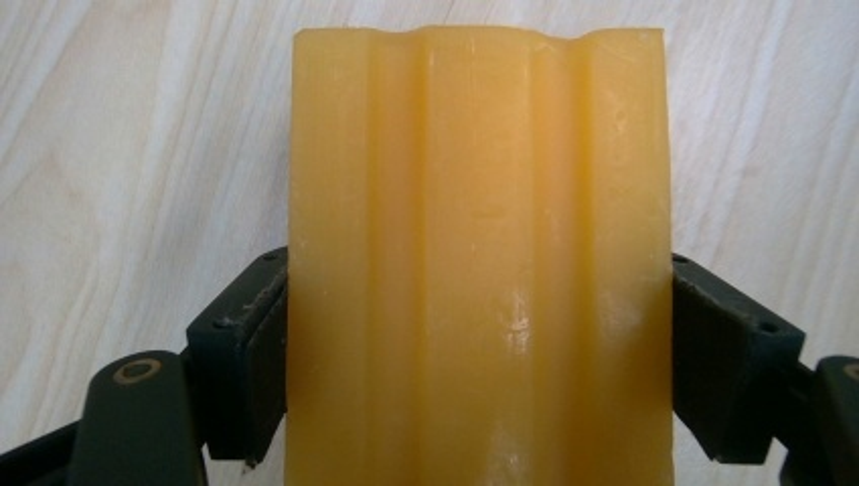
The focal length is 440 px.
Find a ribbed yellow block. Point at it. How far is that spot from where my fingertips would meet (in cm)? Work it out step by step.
Where the fingertips would meet: pixel (467, 272), depth ≈ 11.4 cm
Ribbed yellow block: pixel (479, 351), depth ≈ 7.4 cm
Ahead = object depth − fingertip depth = 7.4 − 11.4 = -4.0 cm
Right of the fingertips ≈ -0.1 cm
Down from the fingertips ≈ 1.1 cm
Distance = √(ahead² + right² + down²) = √((-4.0)² + (-0.1)² + 1.1²) = 4.1 cm
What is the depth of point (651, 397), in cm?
7.5
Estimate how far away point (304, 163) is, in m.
0.078
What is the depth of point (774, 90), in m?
0.114
